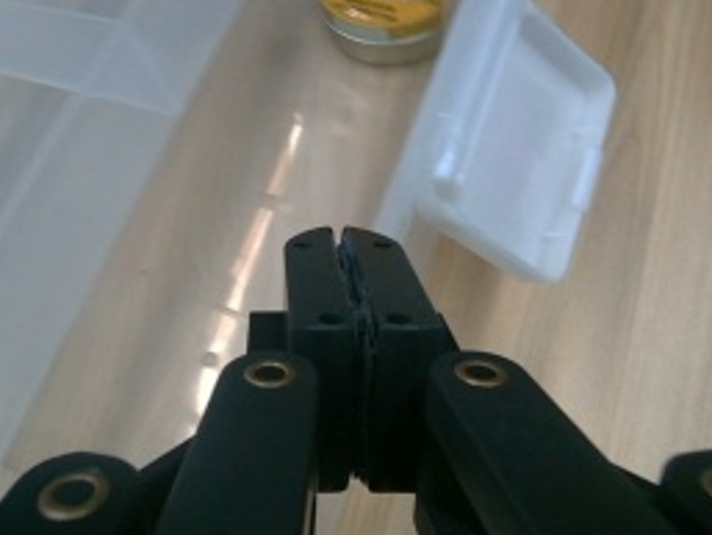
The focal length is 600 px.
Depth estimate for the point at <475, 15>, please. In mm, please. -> It's roughly 156 mm from the lens.
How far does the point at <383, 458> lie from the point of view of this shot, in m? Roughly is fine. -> Approximately 0.09 m.
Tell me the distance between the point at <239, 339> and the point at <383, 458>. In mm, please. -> approx 158 mm
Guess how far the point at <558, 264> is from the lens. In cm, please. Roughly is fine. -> 18 cm, roughly.
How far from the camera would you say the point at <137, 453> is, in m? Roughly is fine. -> Around 0.23 m.
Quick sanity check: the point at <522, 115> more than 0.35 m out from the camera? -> No.
